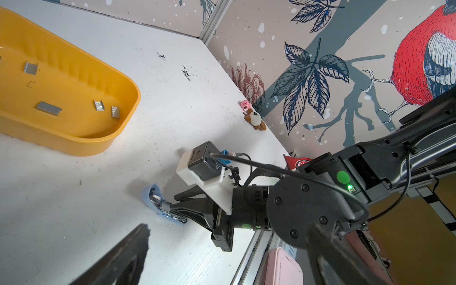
My fingers need to get to the yellow tray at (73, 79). Left or right, up or down, forward or back, by how much each (inches)? Roughly is fine.
Left by 12 inches; up by 2 inches; forward by 11 inches
